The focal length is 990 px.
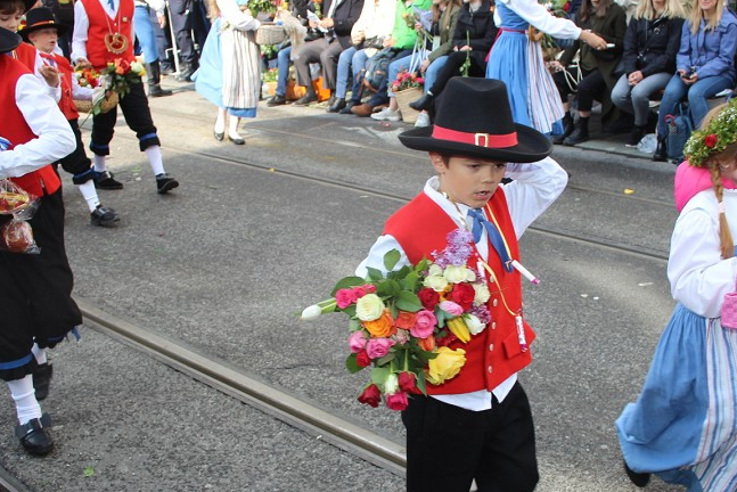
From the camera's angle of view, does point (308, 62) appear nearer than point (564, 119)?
No

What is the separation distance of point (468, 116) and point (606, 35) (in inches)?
316

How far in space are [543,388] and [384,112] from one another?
785cm

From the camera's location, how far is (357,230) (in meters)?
7.60

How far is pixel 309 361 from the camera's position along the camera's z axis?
5367mm

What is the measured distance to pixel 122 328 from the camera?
5899mm

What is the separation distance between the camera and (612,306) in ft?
19.4

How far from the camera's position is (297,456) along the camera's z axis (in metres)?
4.43

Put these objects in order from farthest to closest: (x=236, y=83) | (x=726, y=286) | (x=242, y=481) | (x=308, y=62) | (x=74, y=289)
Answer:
(x=308, y=62) > (x=236, y=83) > (x=74, y=289) > (x=242, y=481) > (x=726, y=286)

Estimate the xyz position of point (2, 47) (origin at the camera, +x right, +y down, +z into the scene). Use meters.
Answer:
(-1.59, -0.87, 4.43)

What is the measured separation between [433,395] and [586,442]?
159 centimetres

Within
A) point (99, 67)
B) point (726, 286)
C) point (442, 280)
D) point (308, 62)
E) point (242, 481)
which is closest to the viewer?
point (442, 280)

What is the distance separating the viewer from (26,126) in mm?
4528

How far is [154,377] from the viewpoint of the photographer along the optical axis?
5293 millimetres

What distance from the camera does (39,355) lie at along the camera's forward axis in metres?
4.96

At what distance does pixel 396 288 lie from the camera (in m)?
2.86

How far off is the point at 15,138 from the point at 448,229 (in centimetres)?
237

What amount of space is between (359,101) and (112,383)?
807 cm

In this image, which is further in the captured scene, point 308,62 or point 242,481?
point 308,62

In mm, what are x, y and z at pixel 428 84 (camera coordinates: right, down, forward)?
(702, -1862, 11428)

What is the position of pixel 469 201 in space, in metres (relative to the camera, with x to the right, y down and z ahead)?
(0.32, -0.14, 3.10)

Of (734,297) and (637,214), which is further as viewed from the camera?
(637,214)

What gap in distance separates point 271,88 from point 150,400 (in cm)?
964
